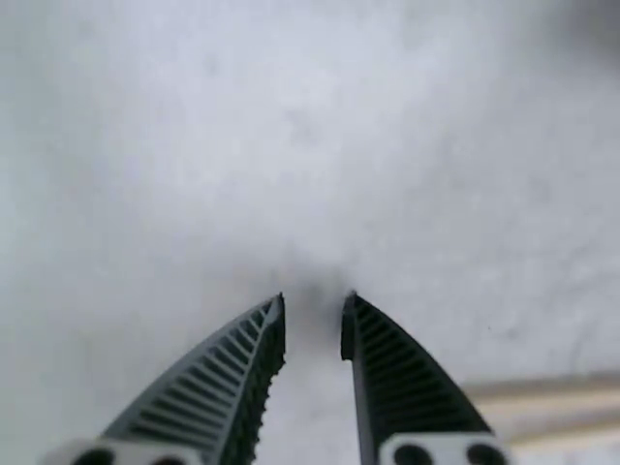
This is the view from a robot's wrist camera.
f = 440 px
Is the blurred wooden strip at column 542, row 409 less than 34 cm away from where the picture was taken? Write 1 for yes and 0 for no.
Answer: 1
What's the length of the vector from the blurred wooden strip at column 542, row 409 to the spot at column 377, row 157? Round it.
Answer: 10 cm.
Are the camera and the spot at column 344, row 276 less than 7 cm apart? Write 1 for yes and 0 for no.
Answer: 0
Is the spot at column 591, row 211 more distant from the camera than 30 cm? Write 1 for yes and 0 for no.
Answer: 0
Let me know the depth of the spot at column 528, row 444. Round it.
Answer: 15 cm.
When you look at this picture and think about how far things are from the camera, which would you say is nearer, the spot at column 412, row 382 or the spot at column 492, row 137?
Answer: The spot at column 412, row 382.
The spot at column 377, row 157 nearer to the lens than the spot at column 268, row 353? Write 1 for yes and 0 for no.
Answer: 0
